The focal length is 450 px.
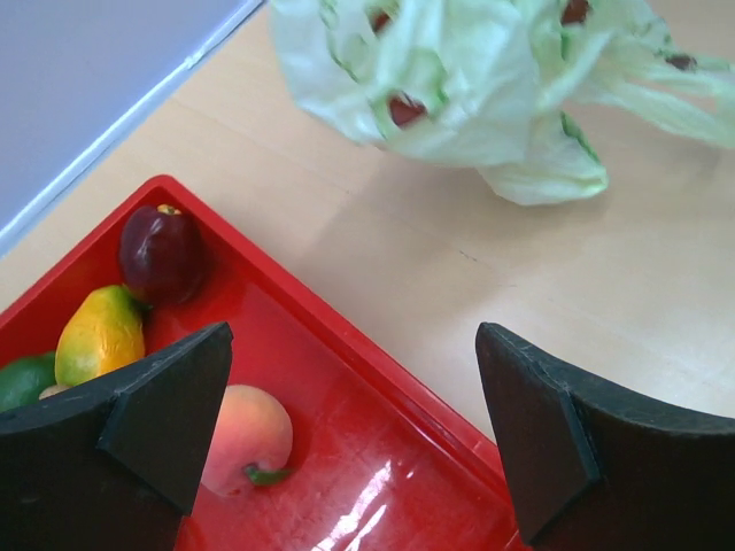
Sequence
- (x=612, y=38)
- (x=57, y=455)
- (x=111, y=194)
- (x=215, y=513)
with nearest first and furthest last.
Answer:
(x=57, y=455)
(x=612, y=38)
(x=215, y=513)
(x=111, y=194)

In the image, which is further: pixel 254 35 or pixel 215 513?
pixel 254 35

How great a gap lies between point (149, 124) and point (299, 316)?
0.36m

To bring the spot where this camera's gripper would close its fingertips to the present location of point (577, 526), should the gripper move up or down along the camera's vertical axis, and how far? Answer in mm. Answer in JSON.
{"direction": "down", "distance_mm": 29}

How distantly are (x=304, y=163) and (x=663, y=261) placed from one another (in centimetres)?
35.0

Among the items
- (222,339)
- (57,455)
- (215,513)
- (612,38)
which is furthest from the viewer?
(215,513)

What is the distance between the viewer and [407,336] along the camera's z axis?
0.38 m

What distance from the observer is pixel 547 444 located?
3.71 inches

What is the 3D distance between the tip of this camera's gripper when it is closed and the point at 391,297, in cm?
25.1

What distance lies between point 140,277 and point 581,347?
0.36 metres

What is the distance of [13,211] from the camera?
1.730ft

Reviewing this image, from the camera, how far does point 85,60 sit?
0.51 m

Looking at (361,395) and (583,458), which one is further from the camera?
(361,395)

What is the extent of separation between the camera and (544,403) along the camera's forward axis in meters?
0.10

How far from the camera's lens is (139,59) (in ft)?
1.83

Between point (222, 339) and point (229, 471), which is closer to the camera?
point (222, 339)

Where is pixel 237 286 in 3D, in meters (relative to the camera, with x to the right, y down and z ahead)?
(-0.128, 0.004, 0.431)

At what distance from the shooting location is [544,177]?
35.1 centimetres

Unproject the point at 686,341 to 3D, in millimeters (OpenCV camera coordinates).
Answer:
(240, 45, 338)

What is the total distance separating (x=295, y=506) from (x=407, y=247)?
9.27 inches

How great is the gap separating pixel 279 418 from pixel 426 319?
14.5 cm

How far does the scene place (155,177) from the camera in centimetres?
40.7

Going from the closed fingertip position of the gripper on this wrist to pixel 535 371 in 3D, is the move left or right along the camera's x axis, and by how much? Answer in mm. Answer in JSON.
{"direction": "right", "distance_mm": 43}

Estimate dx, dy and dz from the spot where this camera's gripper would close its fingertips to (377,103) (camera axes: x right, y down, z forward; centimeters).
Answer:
(1.0, -11.6, 10.2)

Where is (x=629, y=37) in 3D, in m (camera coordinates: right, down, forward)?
(0.166, -0.156, 0.284)

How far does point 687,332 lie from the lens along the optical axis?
1.117 ft

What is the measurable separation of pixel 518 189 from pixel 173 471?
32.6 cm
